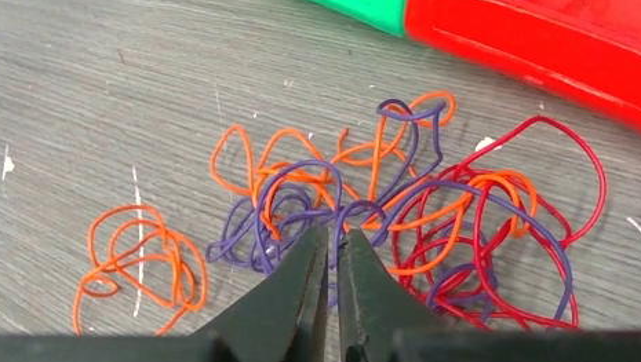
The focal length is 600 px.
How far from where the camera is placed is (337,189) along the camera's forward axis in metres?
0.264

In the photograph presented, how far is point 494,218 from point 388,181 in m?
0.049

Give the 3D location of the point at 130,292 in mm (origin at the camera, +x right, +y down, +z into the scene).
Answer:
(-92, 54, 291)

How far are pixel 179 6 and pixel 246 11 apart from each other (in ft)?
0.161

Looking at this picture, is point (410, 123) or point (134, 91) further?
point (134, 91)

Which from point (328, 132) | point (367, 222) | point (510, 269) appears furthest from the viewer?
point (328, 132)

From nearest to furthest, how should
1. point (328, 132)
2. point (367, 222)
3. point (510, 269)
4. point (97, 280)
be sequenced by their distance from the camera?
point (510, 269)
point (367, 222)
point (328, 132)
point (97, 280)

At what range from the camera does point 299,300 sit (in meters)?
0.096

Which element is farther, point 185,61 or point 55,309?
point 185,61

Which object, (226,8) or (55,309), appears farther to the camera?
(226,8)

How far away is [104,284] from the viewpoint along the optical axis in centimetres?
30.0

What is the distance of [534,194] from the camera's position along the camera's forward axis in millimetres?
227

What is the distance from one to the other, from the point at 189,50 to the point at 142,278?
0.129 m

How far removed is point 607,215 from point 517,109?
0.186 ft

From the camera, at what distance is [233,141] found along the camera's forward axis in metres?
0.299

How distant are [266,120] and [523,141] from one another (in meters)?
0.123

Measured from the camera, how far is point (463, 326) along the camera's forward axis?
0.222 meters

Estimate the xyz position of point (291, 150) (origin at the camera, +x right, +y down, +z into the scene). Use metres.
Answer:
(-0.013, -0.014, 0.284)

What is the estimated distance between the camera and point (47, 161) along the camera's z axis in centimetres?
34.8

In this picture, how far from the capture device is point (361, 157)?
0.268 meters

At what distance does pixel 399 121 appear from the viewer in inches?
10.48

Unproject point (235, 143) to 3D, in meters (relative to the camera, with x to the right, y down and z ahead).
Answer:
(-0.042, -0.019, 0.299)
